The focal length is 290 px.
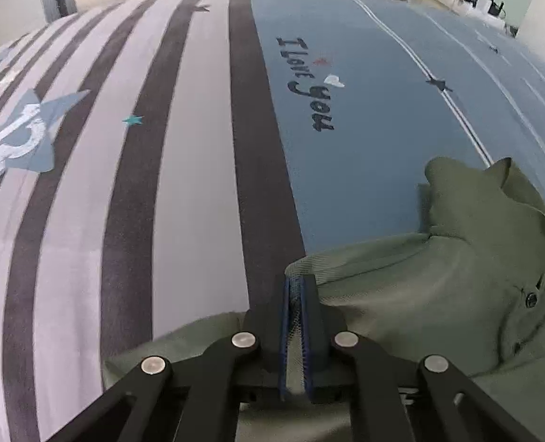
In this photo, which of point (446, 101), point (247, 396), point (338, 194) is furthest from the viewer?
point (446, 101)

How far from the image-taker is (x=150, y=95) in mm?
241

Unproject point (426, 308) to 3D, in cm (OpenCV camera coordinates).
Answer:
(7.9, 4.6, 13.1)

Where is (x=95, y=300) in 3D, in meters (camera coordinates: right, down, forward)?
(-0.106, 0.047, 0.146)

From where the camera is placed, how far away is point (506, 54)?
1.460ft

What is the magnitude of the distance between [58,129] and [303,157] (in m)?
0.233

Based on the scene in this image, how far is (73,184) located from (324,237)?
0.623ft

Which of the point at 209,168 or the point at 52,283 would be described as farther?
the point at 209,168

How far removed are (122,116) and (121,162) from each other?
0.059 metres

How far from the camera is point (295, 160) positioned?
211mm

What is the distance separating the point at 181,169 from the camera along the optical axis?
7.85 inches

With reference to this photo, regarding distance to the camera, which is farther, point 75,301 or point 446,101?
point 446,101

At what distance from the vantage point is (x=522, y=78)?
382 millimetres

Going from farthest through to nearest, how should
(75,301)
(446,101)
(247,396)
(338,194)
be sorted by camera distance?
(446,101) > (338,194) > (75,301) > (247,396)

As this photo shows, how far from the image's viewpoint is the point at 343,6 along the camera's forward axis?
42.5cm

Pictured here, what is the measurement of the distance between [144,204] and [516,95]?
0.560 metres

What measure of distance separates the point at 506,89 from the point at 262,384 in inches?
21.51

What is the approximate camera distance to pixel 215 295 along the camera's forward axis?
15.7 cm

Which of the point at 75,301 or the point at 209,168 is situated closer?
the point at 75,301

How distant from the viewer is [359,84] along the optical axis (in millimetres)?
274

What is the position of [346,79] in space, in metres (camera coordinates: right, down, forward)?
(0.076, -0.151, 0.277)

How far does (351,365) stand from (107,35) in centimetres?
48.7

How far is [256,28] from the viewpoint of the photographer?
331 mm
